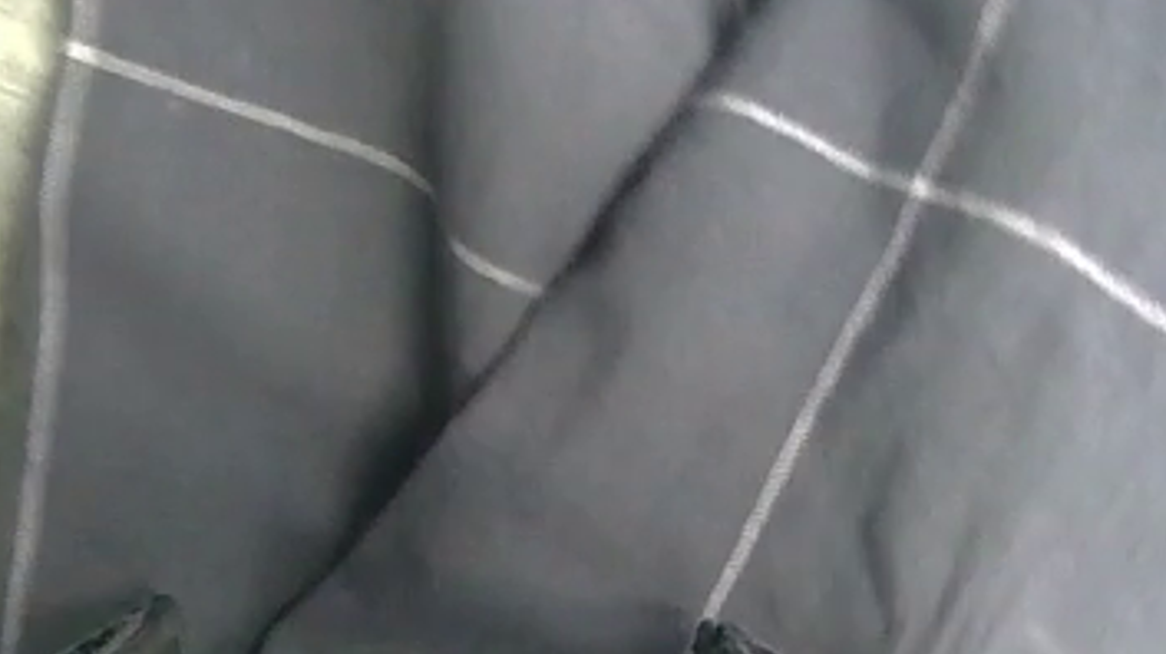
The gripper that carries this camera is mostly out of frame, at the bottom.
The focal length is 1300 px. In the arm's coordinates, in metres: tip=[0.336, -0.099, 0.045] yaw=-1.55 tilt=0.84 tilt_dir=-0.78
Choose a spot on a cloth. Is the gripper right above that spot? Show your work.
Cloth: pixel (427, 649)
Spot straight below the gripper: (427, 638)
Offset right in the picture ≈ 0.001 m
Offset up in the picture ≈ -0.002 m
Picture right, in the arm's axes = (cos(yaw), sin(yaw)) = (cos(-1.55), sin(-1.55)) = (0.021, -1.000)
Picture up, in the arm's axes = (-sin(yaw), cos(yaw)) = (1.000, 0.021)
Move = offset right × picture right + offset up × picture up = 0.001 × (0.021, -1.000) + (-0.002) × (1.000, 0.021) = (-0.002, -0.001) m
New position = tip + move = (0.336, -0.099) + (-0.002, -0.001) = (0.334, -0.100) m
Distance to move = √((-0.002)² + (-0.001)²) = 0.002 m
Lined up (within 0.02 m)? 0.002 < 0.02, so yes
